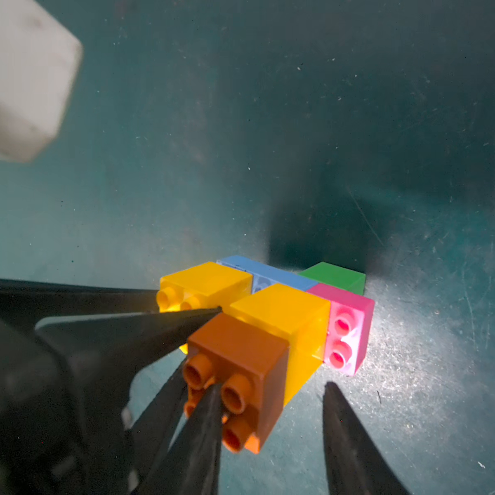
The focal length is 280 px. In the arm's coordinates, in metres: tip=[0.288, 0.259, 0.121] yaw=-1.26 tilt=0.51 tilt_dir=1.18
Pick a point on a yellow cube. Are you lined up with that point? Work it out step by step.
Yellow cube: pixel (291, 313)
Where the gripper would land: (265, 402)
Offset right in the image ~ 0.000 m
Offset up in the image ~ 0.021 m
Image right, in the arm's axes = (cos(yaw), sin(yaw)) = (cos(-1.26), sin(-1.26)) = (0.306, -0.952)
Image up, in the arm's axes = (-sin(yaw), cos(yaw)) = (0.952, 0.306)
Move = offset right * image right + offset up * image up = 0.000 * (0.306, -0.952) + 0.021 * (0.952, 0.306) = (0.020, 0.006) m
Target = tip + move = (0.288, 0.259) + (0.020, 0.006) = (0.308, 0.265) m
Length of the move = sqrt(0.020**2 + 0.006**2) = 0.021 m
Lined up (within 0.02 m)? 0.021 >= 0.02, so no
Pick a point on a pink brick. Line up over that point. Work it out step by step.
Pink brick: pixel (351, 306)
Where the gripper would land: (265, 402)
Offset right in the image ~ 0.022 m
Offset up in the image ~ 0.019 m
Image right, in the arm's axes = (cos(yaw), sin(yaw)) = (cos(-1.26), sin(-1.26)) = (0.306, -0.952)
Image up, in the arm's axes = (-sin(yaw), cos(yaw)) = (0.952, 0.306)
Move = offset right * image right + offset up * image up = 0.022 * (0.306, -0.952) + 0.019 * (0.952, 0.306) = (0.025, -0.015) m
Target = tip + move = (0.288, 0.259) + (0.025, -0.015) = (0.313, 0.244) m
Length of the move = sqrt(0.025**2 + (-0.015)**2) = 0.029 m
Lined up already (within 0.02 m)? 0.029 >= 0.02, so no
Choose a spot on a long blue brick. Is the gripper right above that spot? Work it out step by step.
Long blue brick: pixel (269, 275)
Where the gripper would land: (265, 402)
Offset right in the image ~ -0.025 m
Offset up in the image ~ 0.025 m
Image right, in the arm's axes = (cos(yaw), sin(yaw)) = (cos(-1.26), sin(-1.26)) = (0.306, -0.952)
Image up, in the arm's axes = (-sin(yaw), cos(yaw)) = (0.952, 0.306)
Move = offset right * image right + offset up * image up = -0.025 * (0.306, -0.952) + 0.025 * (0.952, 0.306) = (0.016, 0.031) m
Target = tip + move = (0.288, 0.259) + (0.016, 0.031) = (0.304, 0.290) m
Length of the move = sqrt(0.016**2 + 0.031**2) = 0.035 m
Lined up (within 0.02 m)? 0.035 >= 0.02, so no
